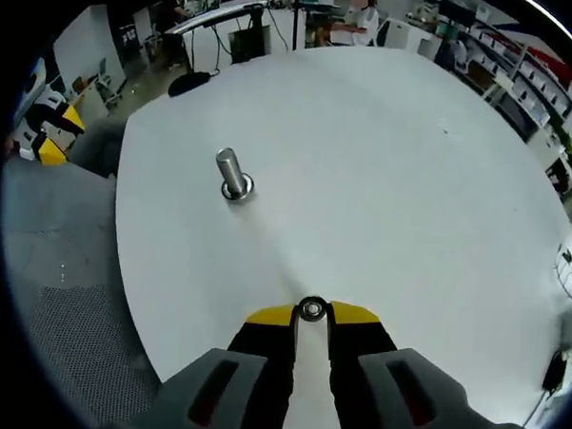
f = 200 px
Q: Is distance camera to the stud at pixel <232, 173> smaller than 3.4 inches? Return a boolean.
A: False
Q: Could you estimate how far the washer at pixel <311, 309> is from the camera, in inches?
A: 4.7 inches
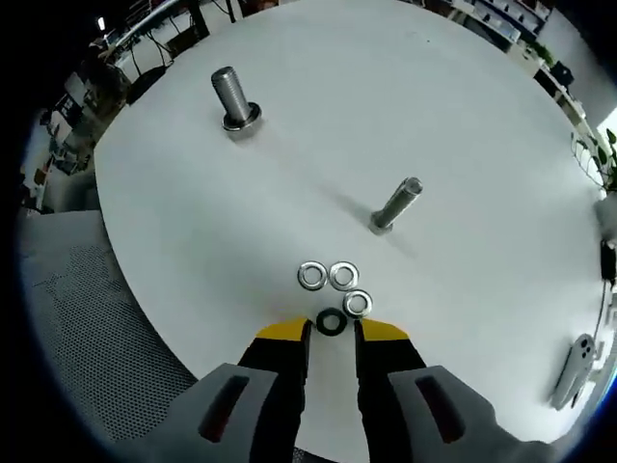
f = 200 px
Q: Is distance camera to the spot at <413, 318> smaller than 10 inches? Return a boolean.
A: True
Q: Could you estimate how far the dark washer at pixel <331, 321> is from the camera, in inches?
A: 4.9 inches
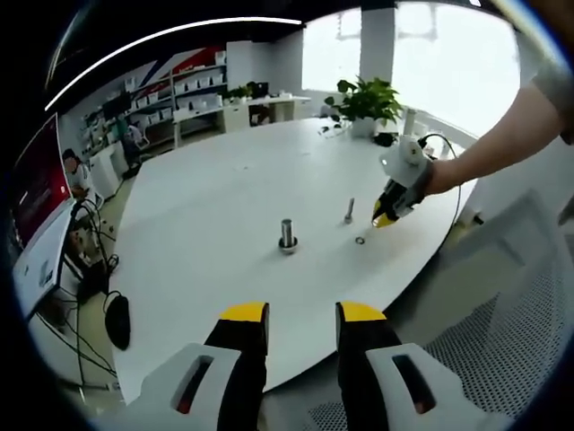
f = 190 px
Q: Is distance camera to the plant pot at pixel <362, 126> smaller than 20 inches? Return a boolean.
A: False
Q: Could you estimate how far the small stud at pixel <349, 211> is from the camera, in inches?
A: 15.8 inches
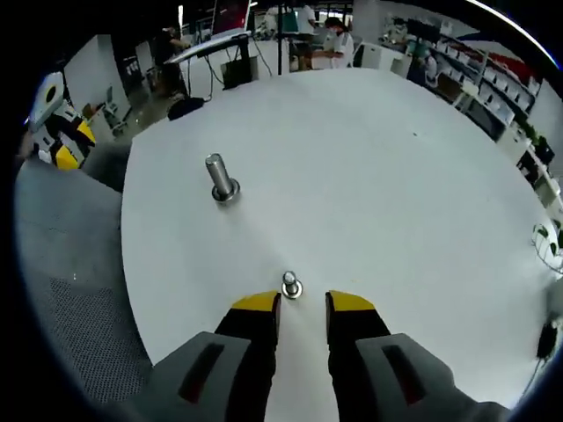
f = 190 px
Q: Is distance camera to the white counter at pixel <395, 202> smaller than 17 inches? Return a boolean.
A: True
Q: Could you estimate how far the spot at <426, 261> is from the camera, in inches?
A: 7.1 inches
